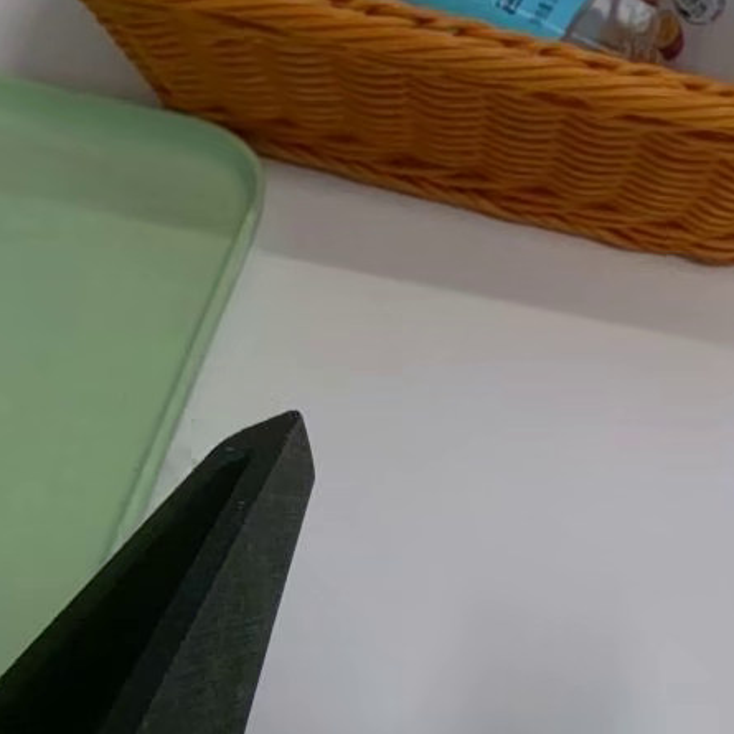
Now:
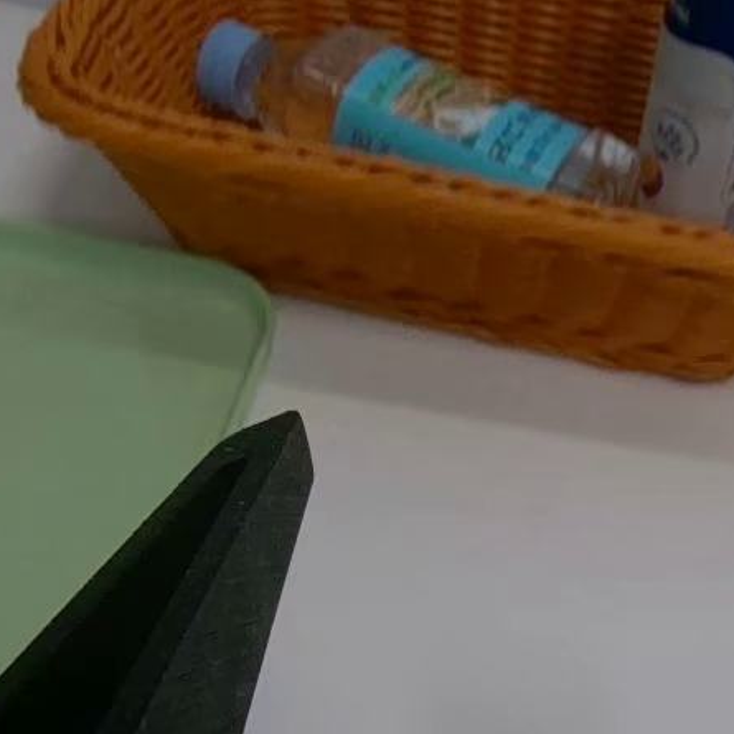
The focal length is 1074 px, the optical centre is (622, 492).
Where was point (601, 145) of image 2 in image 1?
[617, 2]
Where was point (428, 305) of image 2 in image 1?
[429, 173]
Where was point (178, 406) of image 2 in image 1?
[161, 273]
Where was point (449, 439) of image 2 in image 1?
[451, 316]
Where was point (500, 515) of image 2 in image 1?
[505, 397]
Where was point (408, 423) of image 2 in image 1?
[407, 298]
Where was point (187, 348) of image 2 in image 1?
[169, 213]
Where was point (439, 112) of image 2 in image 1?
out of view
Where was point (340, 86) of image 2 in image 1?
out of view
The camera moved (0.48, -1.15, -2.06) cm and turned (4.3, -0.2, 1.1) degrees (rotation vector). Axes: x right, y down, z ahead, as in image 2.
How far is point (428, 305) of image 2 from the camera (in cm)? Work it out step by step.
In image 1: (429, 173)
Lens distortion: small
Without the rotation = (429, 173) rotated by (-4.3, 0.2, -1.1) degrees = (431, 263)
Parallax in y = 263 - 305 = -42 px
Pixels from centre = 263 - 492 = -229 px
Depth = (focal length · move down - pixels from centre · move ahead) / parallax = (1074 · (-1.15) - (-229) · (-2.06)) / (-42) = (-1235.1 - 471.74) / (-42) = -1706.84 / (-42) = 40.6 cm
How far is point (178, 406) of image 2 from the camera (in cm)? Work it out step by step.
In image 1: (161, 273)
Lens distortion: small
Without the rotation = (161, 273) rotated by (-4.3, 0.2, -1.1) degrees = (168, 365)
Parallax in y = 365 - 406 = -41 px
Pixels from centre = 365 - 492 = -127 px
Depth = (focal length · move down - pixels from centre · move ahead) / parallax = (1074 · (-1.15) - (-127) · (-2.06)) / (-41) = (-1235.1 - 261.62) / (-41) = -1496.72 / (-41) = 36.5 cm
